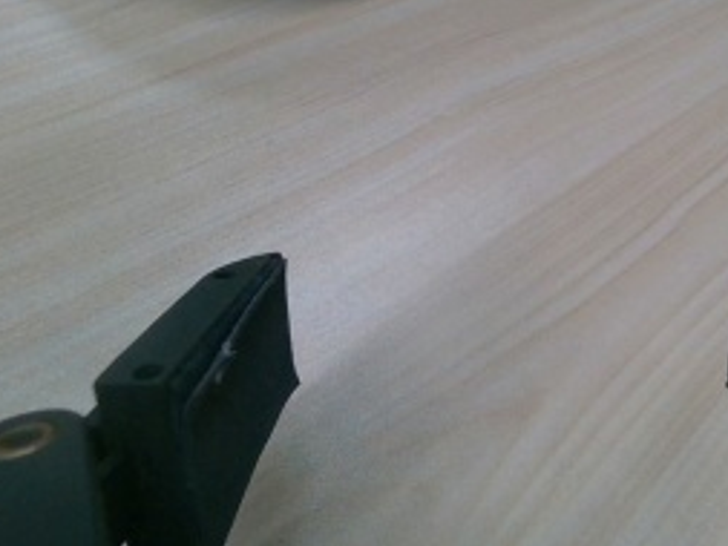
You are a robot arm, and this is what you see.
ok so pixel column 375, row 432 and pixel column 306, row 96, which one is further away from the camera in this shot
Reply in plain English. Checking pixel column 375, row 432 against pixel column 306, row 96, the farther from the camera turns out to be pixel column 306, row 96.
Distance, pixel column 418, row 288 to pixel column 666, row 512? Reply in plain English. The distance separating pixel column 418, row 288 and pixel column 666, row 512 is roughly 7.7 cm.
What is the depth value of pixel column 142, row 403? Reply in plain English. The image puts pixel column 142, row 403 at a depth of 6.7 cm.
How far into the scene is pixel column 418, row 288, counting from the camera? Reply in plain English. Pixel column 418, row 288 has a depth from the camera of 15.2 cm.
How far off is pixel column 666, row 512 from whoever took this picture? Reply in plain English. The image puts pixel column 666, row 512 at a depth of 13.5 cm.
Estimate the distance from the camera to pixel column 133, row 268. Reply in plain English. The distance between the lens and pixel column 133, row 268 is 14.4 cm.
